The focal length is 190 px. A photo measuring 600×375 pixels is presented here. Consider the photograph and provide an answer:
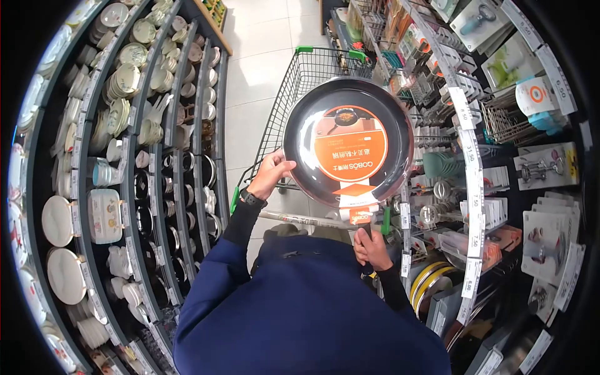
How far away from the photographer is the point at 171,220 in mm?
937

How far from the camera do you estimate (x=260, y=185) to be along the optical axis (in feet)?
1.34

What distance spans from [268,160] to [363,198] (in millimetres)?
235

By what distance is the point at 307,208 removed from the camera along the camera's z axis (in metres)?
1.60

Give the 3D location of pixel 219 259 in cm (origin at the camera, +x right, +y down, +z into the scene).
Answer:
(-18.4, 13.9, 37.3)

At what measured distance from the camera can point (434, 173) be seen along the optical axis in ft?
2.04

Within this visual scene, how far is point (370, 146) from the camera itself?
1.368ft

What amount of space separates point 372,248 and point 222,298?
1.036ft

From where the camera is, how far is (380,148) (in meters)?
0.41

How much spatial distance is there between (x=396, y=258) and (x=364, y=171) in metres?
0.71

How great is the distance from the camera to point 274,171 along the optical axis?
0.39 meters

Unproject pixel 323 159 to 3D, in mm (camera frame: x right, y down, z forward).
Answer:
(44, -82, 441)

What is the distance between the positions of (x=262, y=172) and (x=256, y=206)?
78 millimetres

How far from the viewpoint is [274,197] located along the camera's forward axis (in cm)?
157.4

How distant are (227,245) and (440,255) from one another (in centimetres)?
113.4

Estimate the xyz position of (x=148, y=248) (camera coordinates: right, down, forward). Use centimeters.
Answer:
(-86.9, 29.4, 77.8)

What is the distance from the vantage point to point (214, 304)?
23.0 centimetres

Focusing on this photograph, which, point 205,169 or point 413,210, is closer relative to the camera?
point 413,210

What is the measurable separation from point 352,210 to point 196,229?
117.6 centimetres
